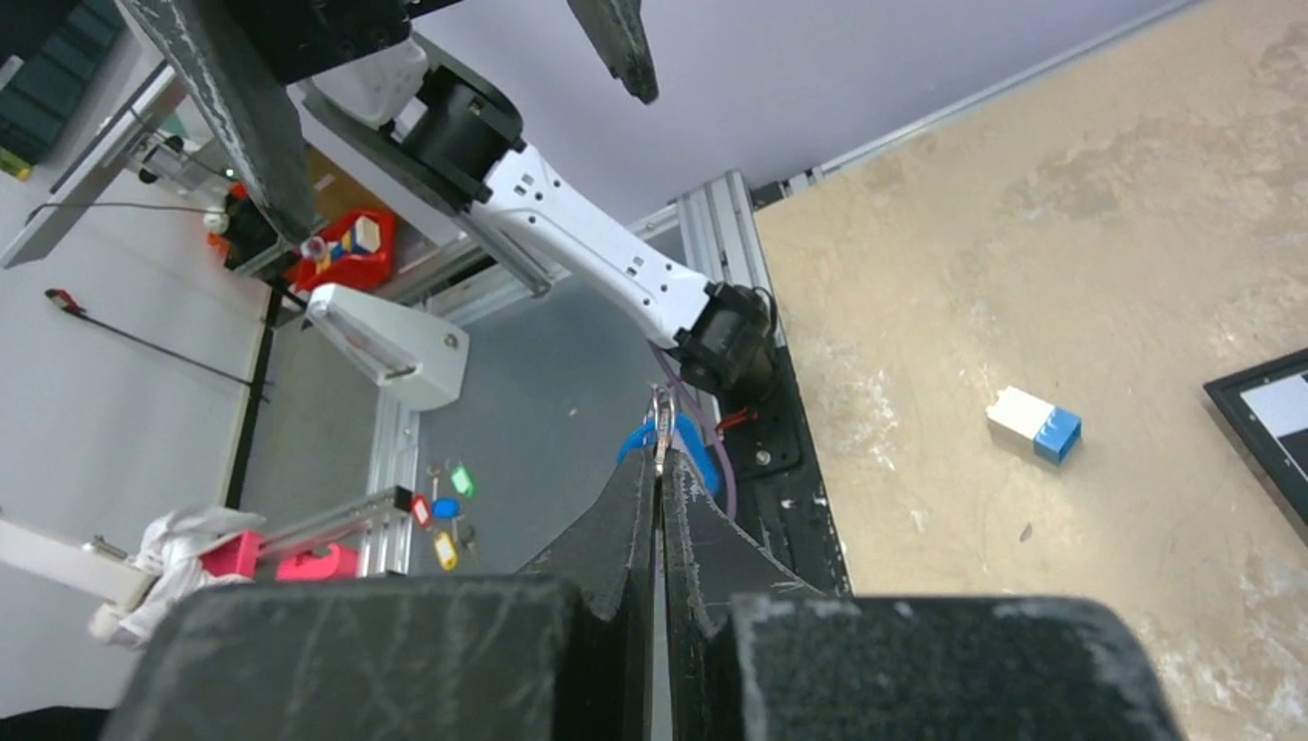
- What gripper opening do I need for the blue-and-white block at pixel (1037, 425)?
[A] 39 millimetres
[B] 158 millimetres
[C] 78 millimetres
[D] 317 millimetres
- [A]
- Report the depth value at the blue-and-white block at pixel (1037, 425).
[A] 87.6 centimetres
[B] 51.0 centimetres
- [B]
